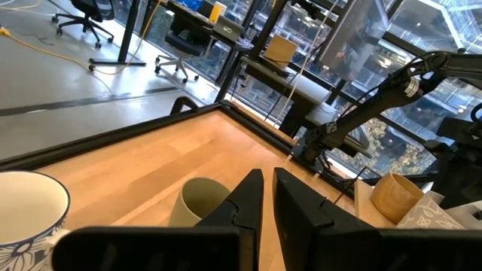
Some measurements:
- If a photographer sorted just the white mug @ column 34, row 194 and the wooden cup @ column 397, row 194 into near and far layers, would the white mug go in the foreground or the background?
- The foreground
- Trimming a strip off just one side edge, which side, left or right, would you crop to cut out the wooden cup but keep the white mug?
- Right
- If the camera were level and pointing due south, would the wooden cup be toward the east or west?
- West
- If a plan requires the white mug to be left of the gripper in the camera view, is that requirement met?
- Yes
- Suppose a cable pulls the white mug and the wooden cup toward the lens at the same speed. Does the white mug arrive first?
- Yes
